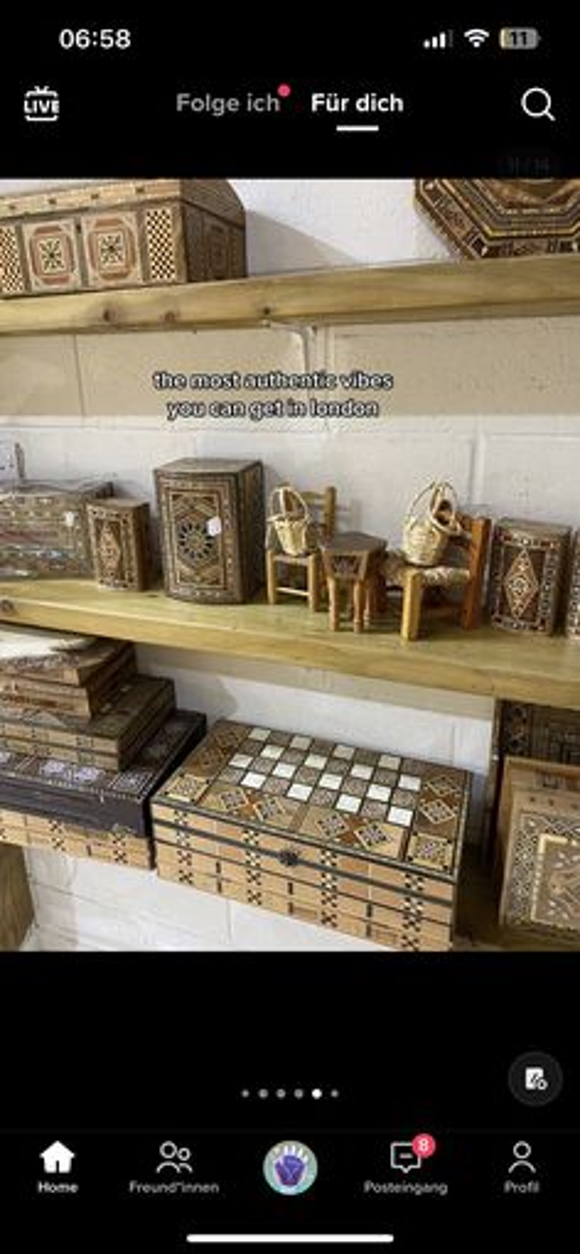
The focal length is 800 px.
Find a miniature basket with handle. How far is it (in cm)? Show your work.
Position in the image: (431, 524)
Edge pixels: (416, 564), (446, 483)
Span in pixels = √((446 - 416)² + (564 - 483)²) = 86 px
Real span ≈ 10.6 cm
Distance from the camera = focal length · real span / span in pixels = 800 · 10.6 / 86 = 98.6 cm
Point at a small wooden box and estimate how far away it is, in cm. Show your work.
Position in the image: (318, 832)
Edge pixels: (156, 795), (458, 866)
Span in pixels = √((458 - 156)² + (866 - 795)²) = 310 px
Real span ≈ 43.5 cm
Distance from the camera = focal length · real span / span in pixels = 800 · 43.5 / 310 = 112.3 cm
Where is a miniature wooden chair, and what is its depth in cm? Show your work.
Position in the image: (443, 579)
Edge pixels: (401, 638), (490, 520)
Span in pixels = √((490 - 401)² + (638 - 520)²) = 148 px
Real span ≈ 18.4 cm
Distance from the camera = focal length · real span / span in pixels = 800 · 18.4 / 148 = 99.5 cm
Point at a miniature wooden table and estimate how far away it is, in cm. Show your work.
Position in the image: (352, 574)
Edge pixels: (355, 532), (355, 630)
Span in pixels = 630 - 532 = 98 px
Real span ≈ 12.2 cm
Distance from the camera = focal length · real span / span in pixels = 800 · 12.2 / 98 = 99.6 cm
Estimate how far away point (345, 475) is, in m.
1.139
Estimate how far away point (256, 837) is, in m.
1.111
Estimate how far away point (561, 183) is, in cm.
82.3
